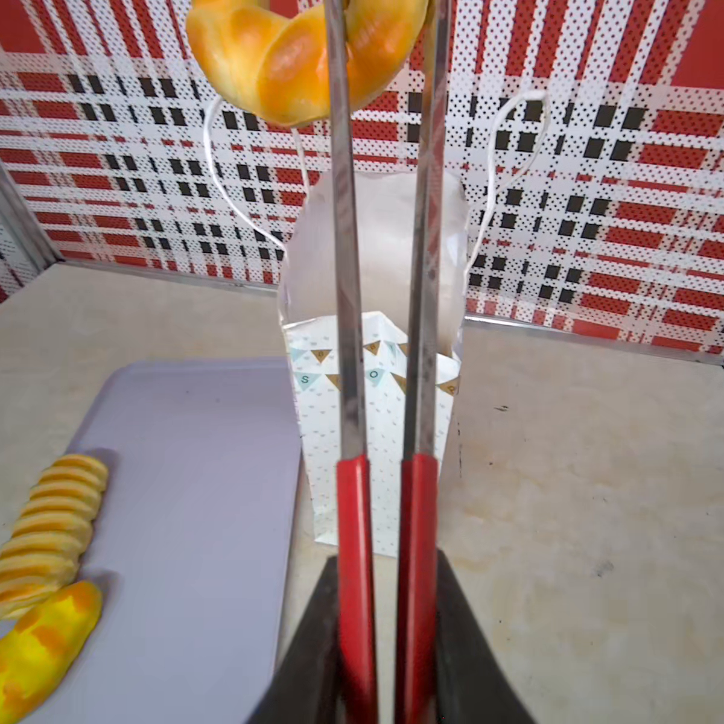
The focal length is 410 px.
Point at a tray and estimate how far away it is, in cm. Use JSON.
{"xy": [190, 428], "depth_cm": 49.2}
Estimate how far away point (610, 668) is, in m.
0.33
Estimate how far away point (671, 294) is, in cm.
56.9
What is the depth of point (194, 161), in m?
0.61
